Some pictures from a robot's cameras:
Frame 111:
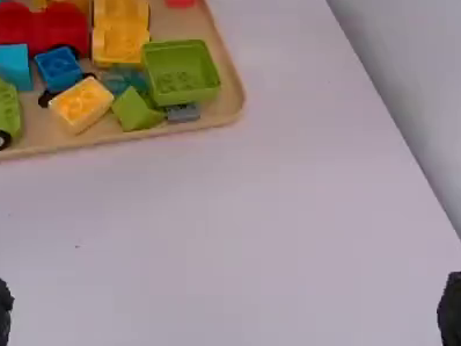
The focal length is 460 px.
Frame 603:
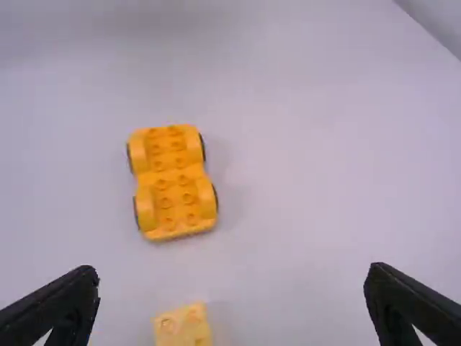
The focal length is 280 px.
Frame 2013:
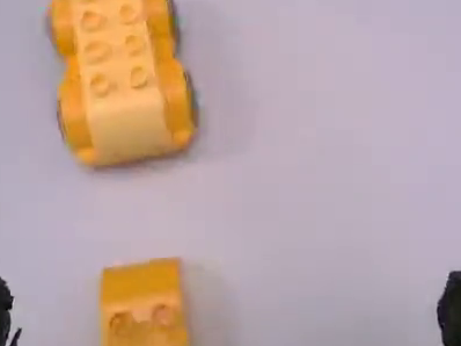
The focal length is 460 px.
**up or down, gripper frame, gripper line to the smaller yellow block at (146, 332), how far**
Down 6.0 centimeters

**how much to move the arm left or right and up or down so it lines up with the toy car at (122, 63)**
Left 4.6 centimeters; up 1.4 centimeters

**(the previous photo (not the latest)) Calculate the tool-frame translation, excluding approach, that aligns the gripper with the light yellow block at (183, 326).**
Left 2.9 centimeters; down 8.2 centimeters

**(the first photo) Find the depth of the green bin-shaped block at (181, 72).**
Approx. 43.9 centimeters

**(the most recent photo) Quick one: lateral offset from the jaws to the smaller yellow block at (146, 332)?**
Left 2.9 centimeters

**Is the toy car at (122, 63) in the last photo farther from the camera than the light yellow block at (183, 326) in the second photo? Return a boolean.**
True

